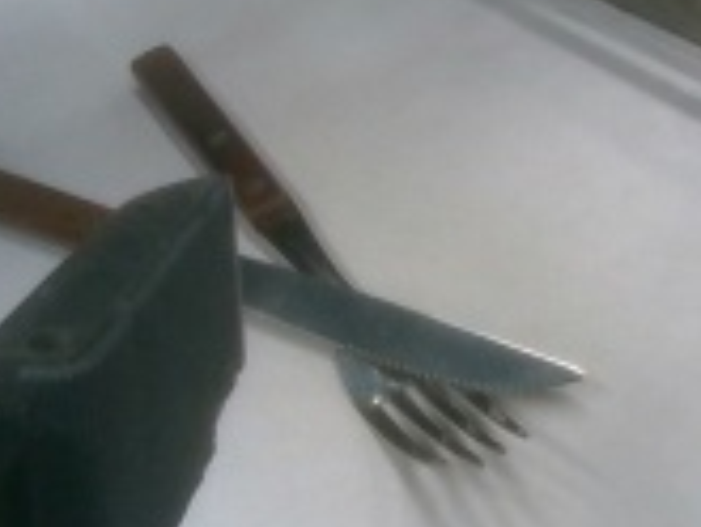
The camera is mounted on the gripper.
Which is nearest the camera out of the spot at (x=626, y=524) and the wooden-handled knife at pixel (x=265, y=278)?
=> the spot at (x=626, y=524)
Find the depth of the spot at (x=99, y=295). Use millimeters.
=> roughly 77 millimeters
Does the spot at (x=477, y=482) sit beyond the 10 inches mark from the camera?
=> no
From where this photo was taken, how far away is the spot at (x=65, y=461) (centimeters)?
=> roughly 6.9 centimeters
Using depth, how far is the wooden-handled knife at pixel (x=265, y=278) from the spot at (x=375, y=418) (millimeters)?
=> roughly 51 millimeters
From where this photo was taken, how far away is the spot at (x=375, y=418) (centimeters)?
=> roughly 21.6 centimeters
